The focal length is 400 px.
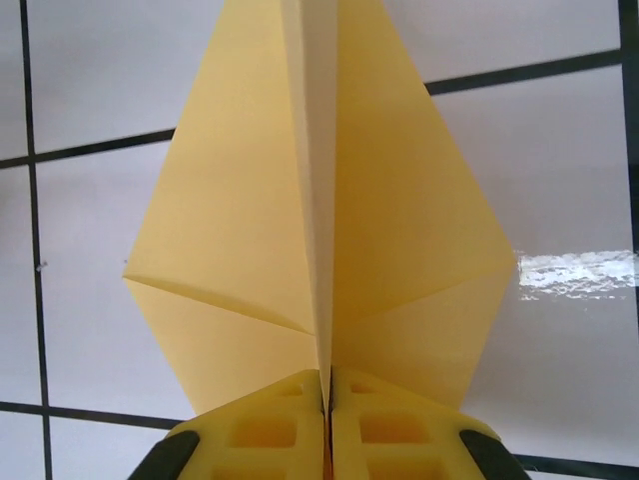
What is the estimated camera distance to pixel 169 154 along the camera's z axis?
0.129 metres

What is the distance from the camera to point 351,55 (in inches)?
4.31

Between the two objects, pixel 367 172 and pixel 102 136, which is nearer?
pixel 367 172

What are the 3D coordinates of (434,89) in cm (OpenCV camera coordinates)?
(3.2, -4.2, 10.7)

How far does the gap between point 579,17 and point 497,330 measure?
80 mm

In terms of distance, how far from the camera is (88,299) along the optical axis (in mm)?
147

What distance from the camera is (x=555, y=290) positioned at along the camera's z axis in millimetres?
99

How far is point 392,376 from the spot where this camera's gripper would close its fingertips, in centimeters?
2.3

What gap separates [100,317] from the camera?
146 mm

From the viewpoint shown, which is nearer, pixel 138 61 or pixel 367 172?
pixel 367 172

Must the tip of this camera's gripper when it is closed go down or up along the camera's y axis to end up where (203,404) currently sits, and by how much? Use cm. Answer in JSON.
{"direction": "down", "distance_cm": 1.9}

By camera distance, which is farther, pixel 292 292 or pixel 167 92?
pixel 167 92

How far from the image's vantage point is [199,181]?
12.5 centimetres

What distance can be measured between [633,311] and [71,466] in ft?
0.637

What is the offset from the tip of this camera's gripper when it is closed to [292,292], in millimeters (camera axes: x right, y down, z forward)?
(-10, -20, 22)

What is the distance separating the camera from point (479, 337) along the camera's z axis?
104 mm

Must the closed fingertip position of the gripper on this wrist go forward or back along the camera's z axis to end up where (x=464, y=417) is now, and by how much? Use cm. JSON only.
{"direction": "back", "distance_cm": 2.7}

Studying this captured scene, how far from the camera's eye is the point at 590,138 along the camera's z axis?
0.096 metres

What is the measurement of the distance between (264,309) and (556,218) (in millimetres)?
81

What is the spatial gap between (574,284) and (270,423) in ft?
0.263

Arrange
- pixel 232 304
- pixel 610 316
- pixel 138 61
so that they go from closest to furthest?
pixel 610 316
pixel 232 304
pixel 138 61

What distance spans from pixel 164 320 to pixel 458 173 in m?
0.102

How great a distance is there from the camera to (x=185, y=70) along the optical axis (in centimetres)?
13.2

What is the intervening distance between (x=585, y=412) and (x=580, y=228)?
0.150ft

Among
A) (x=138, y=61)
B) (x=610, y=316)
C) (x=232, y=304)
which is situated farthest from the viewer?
(x=138, y=61)

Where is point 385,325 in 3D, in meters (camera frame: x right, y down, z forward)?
(0.018, 0.022, 0.106)

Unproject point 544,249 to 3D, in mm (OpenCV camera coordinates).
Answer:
(57, 1, 99)
